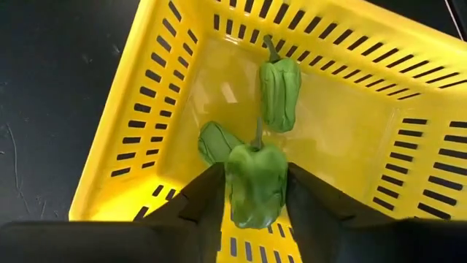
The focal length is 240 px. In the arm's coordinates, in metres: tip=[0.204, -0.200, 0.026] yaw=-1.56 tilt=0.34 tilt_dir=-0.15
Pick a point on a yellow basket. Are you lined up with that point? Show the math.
Yellow basket: at (350, 131)
Spot straight below the gripper: (256, 174)
Gap right in the picture: about 0.059 m
Gap up in the picture: about 0.020 m
Picture right, in the arm's axes = (cos(yaw), sin(yaw)) = (cos(-1.56), sin(-1.56)) = (0.011, -1.000)
Picture up, in the arm's axes = (-sin(yaw), cos(yaw)) = (1.000, 0.011)
Move = gap right * picture right + gap up * picture up = 0.059 * (0.011, -1.000) + 0.020 * (1.000, 0.011) = (0.021, -0.059) m
Goal = tip + move = (0.204, -0.200) + (0.021, -0.059) = (0.225, -0.259) m
Distance to move = sqrt(0.021^2 + (-0.059)^2) = 0.063 m
Lined up (within 0.02 m)? 0.063 >= 0.02, so no
